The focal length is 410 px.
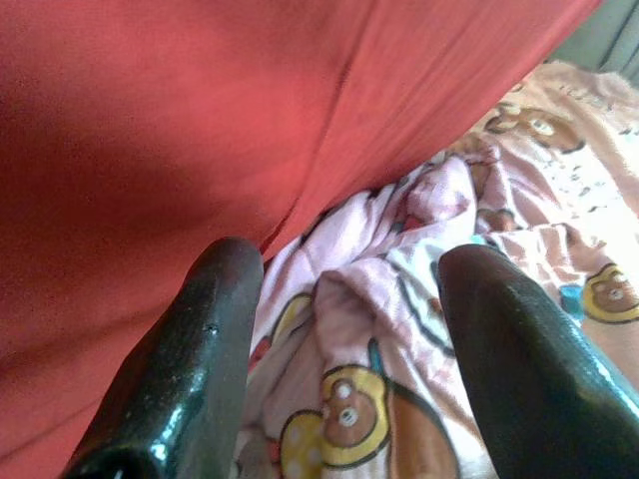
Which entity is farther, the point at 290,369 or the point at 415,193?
the point at 415,193

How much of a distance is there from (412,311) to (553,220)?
0.358 m

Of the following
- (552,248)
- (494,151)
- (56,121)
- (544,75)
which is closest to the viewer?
(56,121)

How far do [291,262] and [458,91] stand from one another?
0.675 feet

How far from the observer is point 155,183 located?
86mm

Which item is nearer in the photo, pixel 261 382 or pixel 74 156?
pixel 74 156

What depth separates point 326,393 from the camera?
12.95 inches

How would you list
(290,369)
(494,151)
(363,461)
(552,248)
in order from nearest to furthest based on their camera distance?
(363,461), (290,369), (552,248), (494,151)

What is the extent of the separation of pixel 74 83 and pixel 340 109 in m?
0.087

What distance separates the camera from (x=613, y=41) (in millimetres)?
1202

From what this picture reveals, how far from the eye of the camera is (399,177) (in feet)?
1.793

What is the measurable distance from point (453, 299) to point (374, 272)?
26.9cm

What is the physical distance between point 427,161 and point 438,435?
15.83 inches

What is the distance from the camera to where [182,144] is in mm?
85

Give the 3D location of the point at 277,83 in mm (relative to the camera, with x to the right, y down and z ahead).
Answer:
(-10, -38, 97)

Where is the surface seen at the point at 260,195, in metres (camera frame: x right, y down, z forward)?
(-0.019, -0.014, 0.126)

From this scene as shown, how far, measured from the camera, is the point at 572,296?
0.434m

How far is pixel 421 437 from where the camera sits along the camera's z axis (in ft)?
1.025

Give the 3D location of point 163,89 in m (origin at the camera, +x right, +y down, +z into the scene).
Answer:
(-0.029, -0.028, 0.074)

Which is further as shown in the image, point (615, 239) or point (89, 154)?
point (615, 239)

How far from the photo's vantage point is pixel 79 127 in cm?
6.7

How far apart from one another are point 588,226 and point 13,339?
580mm

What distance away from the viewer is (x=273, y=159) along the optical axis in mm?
117
